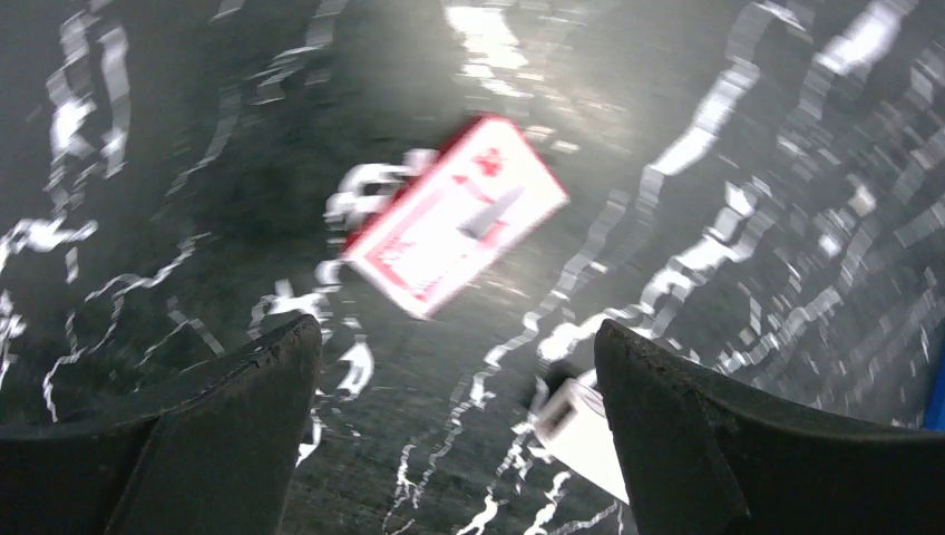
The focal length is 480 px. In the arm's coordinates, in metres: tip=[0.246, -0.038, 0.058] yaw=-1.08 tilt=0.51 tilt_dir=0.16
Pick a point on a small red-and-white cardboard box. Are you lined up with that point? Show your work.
Small red-and-white cardboard box: pixel (487, 194)
Going straight down, the gripper lands at: (443, 290)
Error right in the picture: about 0.016 m
Error up in the picture: about 0.036 m
Picture right, in the arm's axes = (cos(yaw), sin(yaw)) = (cos(-1.08), sin(-1.08)) = (0.471, -0.882)
Picture up, in the arm's axes = (-sin(yaw), cos(yaw)) = (0.882, 0.471)
Move = error right * picture right + error up * picture up = 0.016 * (0.471, -0.882) + 0.036 * (0.882, 0.471) = (0.039, 0.003) m
Target = tip + move = (0.246, -0.038) + (0.039, 0.003) = (0.285, -0.035) m
Length of the move = sqrt(0.039^2 + 0.003^2) = 0.039 m
Lined up (within 0.02 m)? 0.039 >= 0.02, so no
